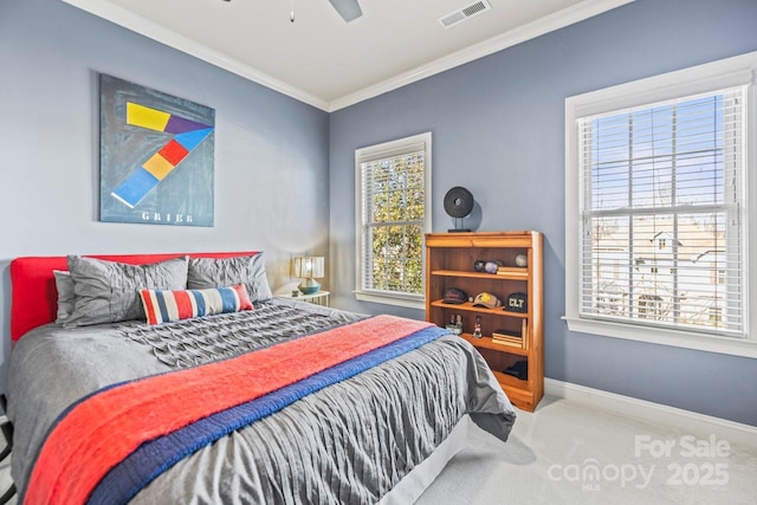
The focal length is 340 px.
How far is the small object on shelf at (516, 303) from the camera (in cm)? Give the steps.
Edge pixels: (505, 302), (528, 302)
Physical size ≈ 17.6 cm
Size in the image = 528 - 505 = 23 px
Depth = focal length * physical size / size in the image = 340 * 17.6 / 23 = 260.2 cm
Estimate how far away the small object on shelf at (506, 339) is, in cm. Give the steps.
Edge pixels: (492, 335), (523, 341)
Physical size ≈ 25.8 cm
Size in the image = sqrt((523 - 492)^2 + (341 - 335)^2) = 32 px
Depth = focal length * physical size / size in the image = 340 * 25.8 / 32 = 274.1 cm
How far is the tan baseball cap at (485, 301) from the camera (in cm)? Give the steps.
Edge pixels: (473, 299), (501, 303)
Physical size ≈ 23.7 cm
Size in the image = sqrt((501 - 473)^2 + (303 - 299)^2) = 28 px
Depth = focal length * physical size / size in the image = 340 * 23.7 / 28 = 287.8 cm
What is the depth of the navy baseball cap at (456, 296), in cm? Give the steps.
Edge pixels: (442, 296), (468, 296)
Physical size ≈ 23.5 cm
Size in the image = 468 - 442 = 26 px
Depth = focal length * physical size / size in the image = 340 * 23.5 / 26 = 307.3 cm
